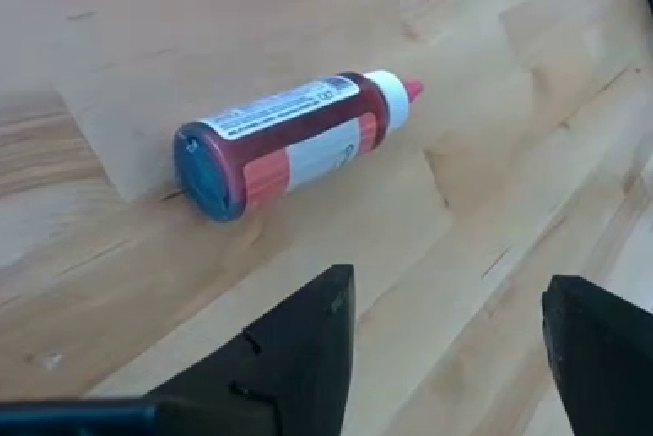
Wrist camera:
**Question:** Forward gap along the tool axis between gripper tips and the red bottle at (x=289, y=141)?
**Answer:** 3.3 inches

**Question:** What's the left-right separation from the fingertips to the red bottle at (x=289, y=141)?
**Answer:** 1.9 inches left

